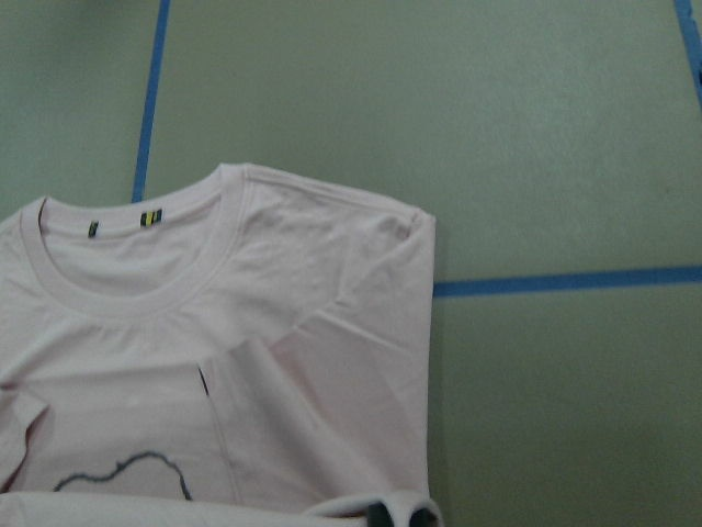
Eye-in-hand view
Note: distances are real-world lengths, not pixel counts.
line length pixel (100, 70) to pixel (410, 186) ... 0.302 m
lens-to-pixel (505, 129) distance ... 0.341 m
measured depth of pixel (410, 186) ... 0.343 m
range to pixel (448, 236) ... 0.326 m
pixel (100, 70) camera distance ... 0.444 m
